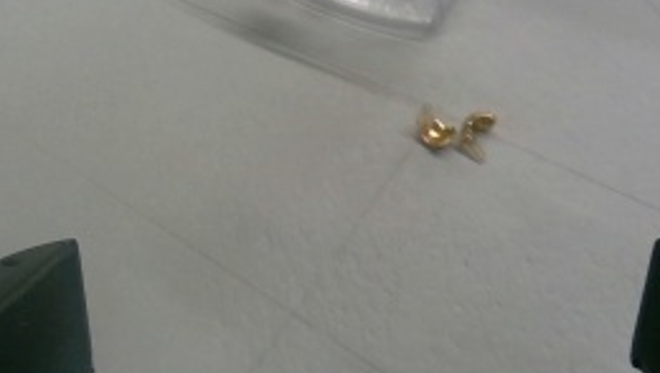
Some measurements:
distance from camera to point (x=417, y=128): 20 centimetres
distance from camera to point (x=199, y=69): 23 centimetres
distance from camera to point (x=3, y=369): 6 centimetres
